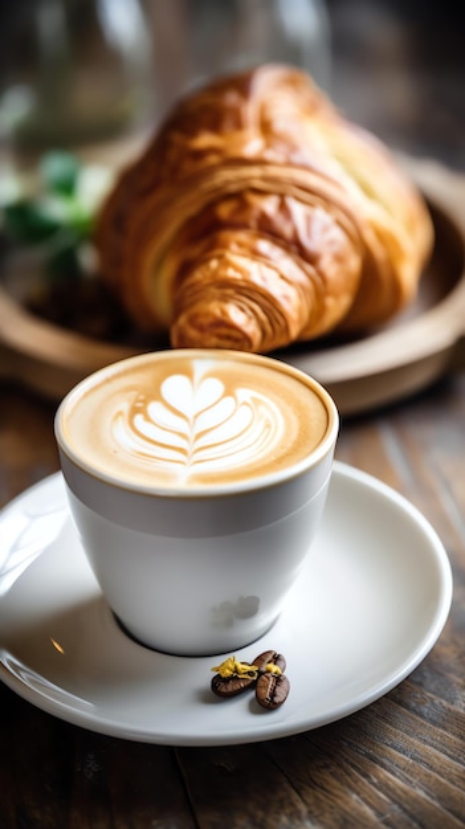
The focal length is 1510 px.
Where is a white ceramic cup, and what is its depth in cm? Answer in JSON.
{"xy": [196, 490], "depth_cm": 41.7}
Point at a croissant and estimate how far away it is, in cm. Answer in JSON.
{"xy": [262, 219], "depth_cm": 58.2}
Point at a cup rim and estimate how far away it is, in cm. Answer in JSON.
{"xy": [219, 486], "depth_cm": 41.9}
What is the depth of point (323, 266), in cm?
58.6
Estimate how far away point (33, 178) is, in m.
0.805
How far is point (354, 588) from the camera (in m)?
0.473
